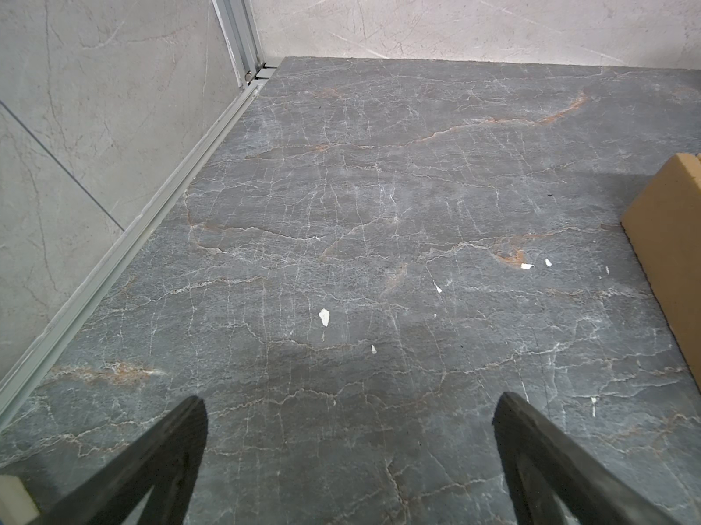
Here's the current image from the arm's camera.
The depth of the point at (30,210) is 21.7 cm.
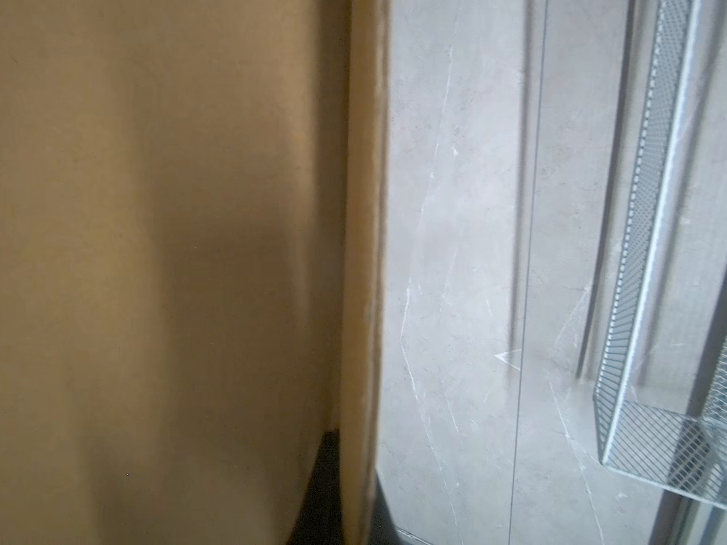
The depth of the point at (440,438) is 51.4 cm.
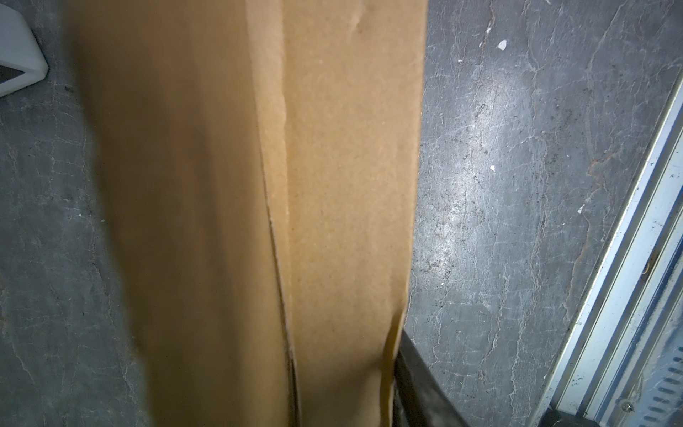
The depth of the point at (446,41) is 20.9 cm.
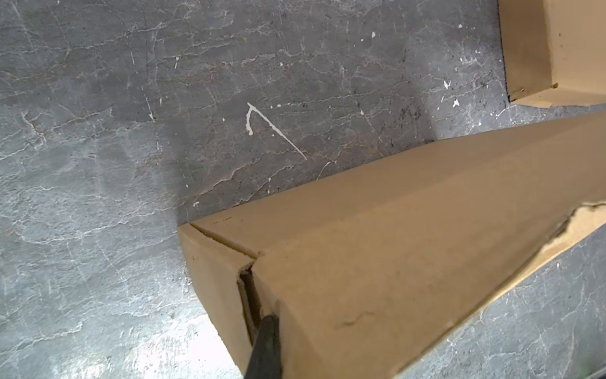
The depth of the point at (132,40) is 21.8 cm.
